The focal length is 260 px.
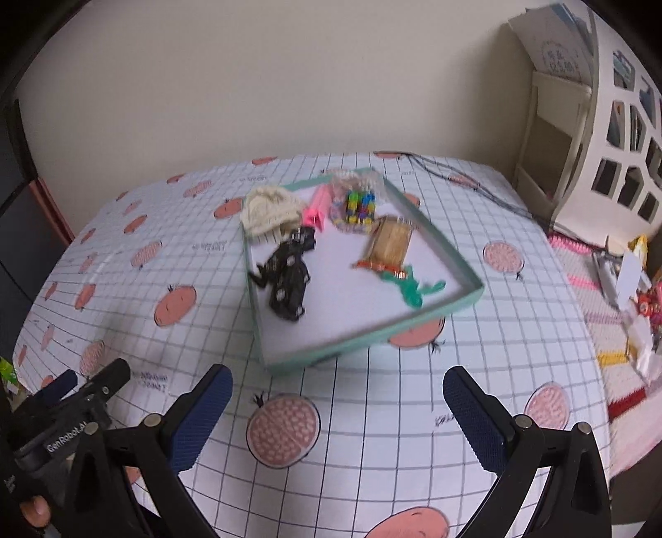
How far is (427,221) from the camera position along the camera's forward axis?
0.991 feet

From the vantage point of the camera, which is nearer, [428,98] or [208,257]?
[208,257]

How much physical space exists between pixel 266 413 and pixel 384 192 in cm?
30.9

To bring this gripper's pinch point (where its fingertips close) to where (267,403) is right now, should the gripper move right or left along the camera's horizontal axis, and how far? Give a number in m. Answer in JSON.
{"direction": "left", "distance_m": 0.061}

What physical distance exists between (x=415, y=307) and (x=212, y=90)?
69.7 cm

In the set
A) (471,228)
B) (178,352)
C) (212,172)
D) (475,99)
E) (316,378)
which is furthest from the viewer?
(212,172)

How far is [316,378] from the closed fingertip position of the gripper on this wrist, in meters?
0.102

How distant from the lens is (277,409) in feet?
0.668

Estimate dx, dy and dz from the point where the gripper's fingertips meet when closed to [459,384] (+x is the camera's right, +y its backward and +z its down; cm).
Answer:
(4.9, 3.9, 0.1)

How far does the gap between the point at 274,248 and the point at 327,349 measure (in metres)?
0.176

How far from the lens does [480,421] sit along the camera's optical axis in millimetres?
69

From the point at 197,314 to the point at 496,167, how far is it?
730mm

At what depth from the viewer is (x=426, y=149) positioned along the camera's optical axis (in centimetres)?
53.2

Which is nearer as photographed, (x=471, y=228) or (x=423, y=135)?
(x=471, y=228)

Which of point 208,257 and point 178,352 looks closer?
point 178,352

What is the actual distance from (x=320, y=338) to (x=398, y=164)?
1.340 feet

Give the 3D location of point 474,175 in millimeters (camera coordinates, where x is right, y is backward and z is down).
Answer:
(295, -441, -244)

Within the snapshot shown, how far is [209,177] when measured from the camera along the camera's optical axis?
20.82 inches

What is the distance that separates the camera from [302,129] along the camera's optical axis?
21.04 inches

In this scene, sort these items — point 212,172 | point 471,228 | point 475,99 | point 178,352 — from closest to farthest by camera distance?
point 178,352, point 471,228, point 475,99, point 212,172

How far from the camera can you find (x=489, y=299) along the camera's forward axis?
0.839 ft

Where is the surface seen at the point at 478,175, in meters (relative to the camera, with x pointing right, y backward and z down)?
(0.305, -0.441, -0.246)

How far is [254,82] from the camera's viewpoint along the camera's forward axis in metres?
0.441

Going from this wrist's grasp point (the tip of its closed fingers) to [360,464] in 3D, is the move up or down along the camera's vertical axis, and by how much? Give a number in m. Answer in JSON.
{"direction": "down", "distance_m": 0.102}

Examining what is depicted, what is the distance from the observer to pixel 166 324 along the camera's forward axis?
0.269 m

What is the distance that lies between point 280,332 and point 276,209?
0.135 m

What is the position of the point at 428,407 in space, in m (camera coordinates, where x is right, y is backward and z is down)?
(0.081, -0.194, 0.100)
